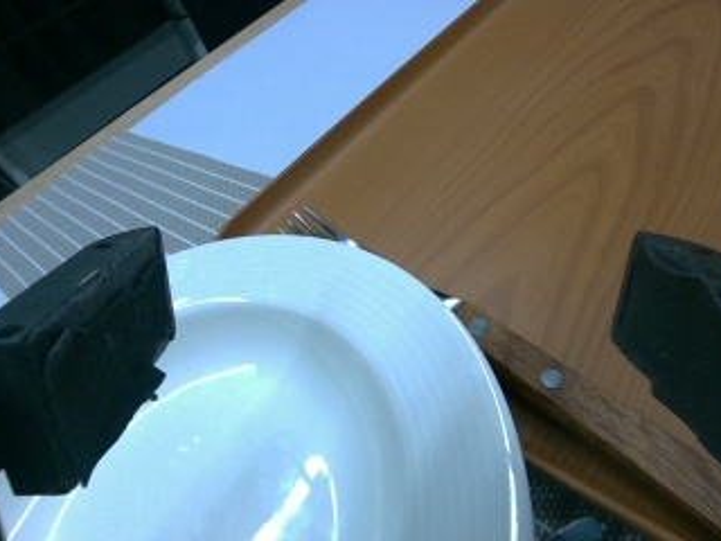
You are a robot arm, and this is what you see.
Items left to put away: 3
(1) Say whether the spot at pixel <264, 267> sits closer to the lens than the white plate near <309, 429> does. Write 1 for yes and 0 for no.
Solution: 0
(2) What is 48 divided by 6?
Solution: It is 8
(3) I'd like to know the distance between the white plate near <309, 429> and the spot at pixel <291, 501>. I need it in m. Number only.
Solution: 0.023
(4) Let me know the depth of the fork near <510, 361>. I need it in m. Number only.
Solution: 0.154
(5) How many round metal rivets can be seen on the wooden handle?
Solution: Two round metal rivets can be seen on the handle.
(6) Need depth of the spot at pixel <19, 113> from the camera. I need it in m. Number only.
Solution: 1.480
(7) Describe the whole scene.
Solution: A shiny white plate sits at the lower left, partly covering a fork with a wooden handle. Next to it is a brown wood-grain tray, with a pale surface and a grey striped area behind. Dark gripper fingers show at the left and right edges.
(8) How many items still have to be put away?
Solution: 3 items
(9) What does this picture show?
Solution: It shows a white plate and a wooden-handled fork by a brown wood-grain tray, seen between two dark gripper fingers.
